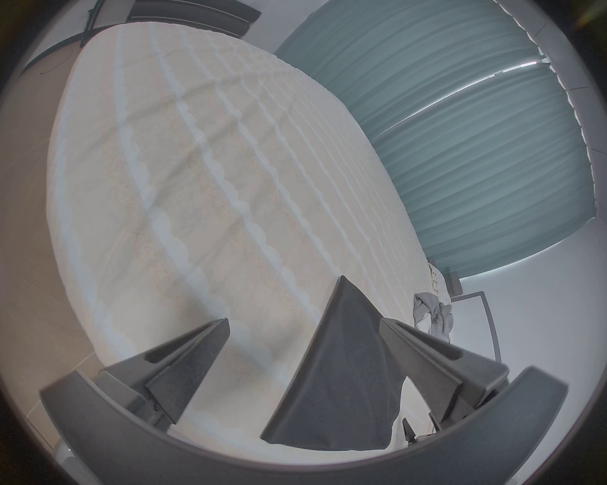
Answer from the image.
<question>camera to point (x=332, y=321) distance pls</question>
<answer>190 mm</answer>
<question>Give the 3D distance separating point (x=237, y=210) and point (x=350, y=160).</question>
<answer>456 mm</answer>
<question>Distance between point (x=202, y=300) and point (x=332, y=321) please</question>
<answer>150 mm</answer>
